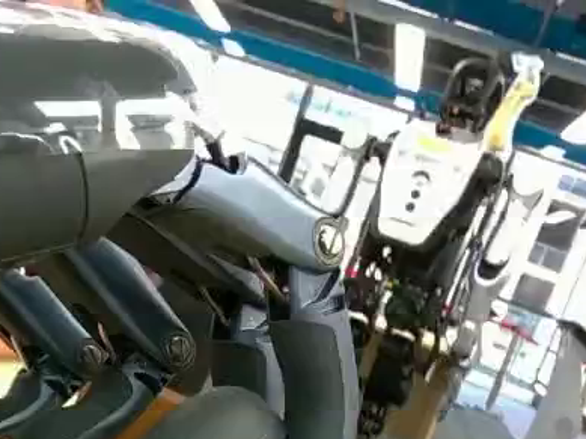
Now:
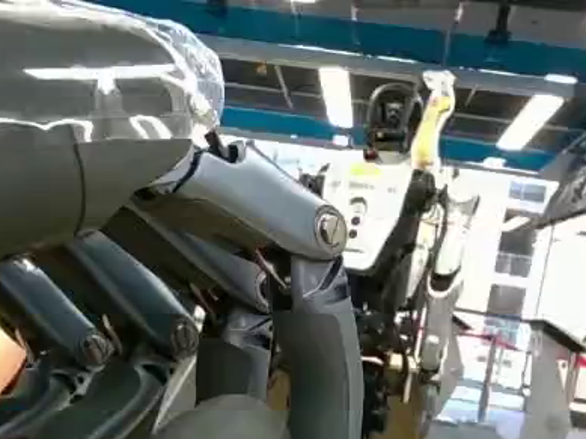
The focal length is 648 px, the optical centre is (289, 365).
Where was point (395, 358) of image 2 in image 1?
[428, 337]
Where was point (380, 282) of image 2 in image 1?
[427, 260]
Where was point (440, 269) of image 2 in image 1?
[490, 257]
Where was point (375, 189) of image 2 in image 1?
[441, 165]
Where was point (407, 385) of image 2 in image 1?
[432, 366]
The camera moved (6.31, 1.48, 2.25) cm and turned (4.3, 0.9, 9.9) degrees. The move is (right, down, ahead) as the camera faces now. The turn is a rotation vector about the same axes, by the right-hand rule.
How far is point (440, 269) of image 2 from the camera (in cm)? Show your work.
Same point in image 1: (490, 257)
Lens distortion: small
Corrected for the turn = (490, 257) rotated by (-4.3, -0.9, -9.9) degrees = (460, 275)
Shift in x = 460 - 440 = 20 px
Pixels from centre = 460 - 289 = 171 px
Depth = (focal length × move right - pixels from centre × move ahead) / shift = (648 × 6.31 - 171 × 2.25) / 20 = (4088.88 - 384.75) / 20 = 3704.13 / 20 = 185.2 cm
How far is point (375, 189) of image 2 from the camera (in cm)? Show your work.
Same point in image 1: (441, 165)
Lens distortion: small
Corrected for the turn = (441, 165) rotated by (-4.3, -0.9, -9.9) degrees = (396, 196)
Shift in x = 396 - 375 = 21 px
Pixels from centre = 396 - 289 = 107 px
Depth = (focal length × move right - pixels from centre × move ahead) / shift = (648 × 6.31 - 107 × 2.25) / 21 = (4088.88 - 240.75) / 21 = 3848.13 / 21 = 183.2 cm
